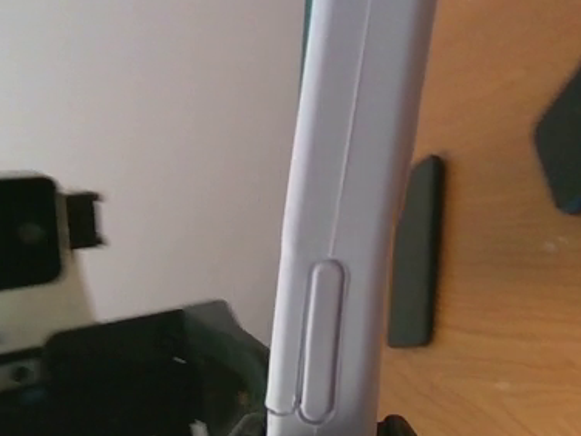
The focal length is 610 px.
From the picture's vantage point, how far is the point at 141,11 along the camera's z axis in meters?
0.708

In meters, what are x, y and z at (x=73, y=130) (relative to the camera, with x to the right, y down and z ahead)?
(-0.242, -0.097, 0.687)

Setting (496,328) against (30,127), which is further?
(30,127)

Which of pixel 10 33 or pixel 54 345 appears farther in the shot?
pixel 10 33

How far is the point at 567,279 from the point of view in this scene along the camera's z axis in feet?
0.986

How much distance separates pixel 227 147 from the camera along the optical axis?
728 millimetres

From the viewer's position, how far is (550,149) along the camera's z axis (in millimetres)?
323

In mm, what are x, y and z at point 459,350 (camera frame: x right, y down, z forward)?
(110, 86, 386)

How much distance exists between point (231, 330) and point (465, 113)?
0.302m

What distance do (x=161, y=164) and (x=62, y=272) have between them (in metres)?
0.489

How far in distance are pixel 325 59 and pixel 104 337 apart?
0.193 metres

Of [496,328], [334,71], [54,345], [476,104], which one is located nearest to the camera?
[334,71]

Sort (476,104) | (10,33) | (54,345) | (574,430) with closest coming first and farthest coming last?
(54,345) < (574,430) < (476,104) < (10,33)

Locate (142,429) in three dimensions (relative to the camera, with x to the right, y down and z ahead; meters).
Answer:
(-0.057, 0.081, 0.233)

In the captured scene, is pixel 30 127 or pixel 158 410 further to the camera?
pixel 30 127

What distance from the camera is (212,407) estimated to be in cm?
22.1

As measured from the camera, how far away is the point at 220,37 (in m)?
0.729

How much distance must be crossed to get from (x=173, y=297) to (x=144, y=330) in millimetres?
481

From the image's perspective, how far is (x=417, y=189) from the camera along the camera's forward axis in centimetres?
46.9

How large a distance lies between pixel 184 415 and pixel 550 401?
0.181 metres

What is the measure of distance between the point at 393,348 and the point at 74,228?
0.314 metres

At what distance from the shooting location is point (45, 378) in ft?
0.721

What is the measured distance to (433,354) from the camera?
1.374 ft
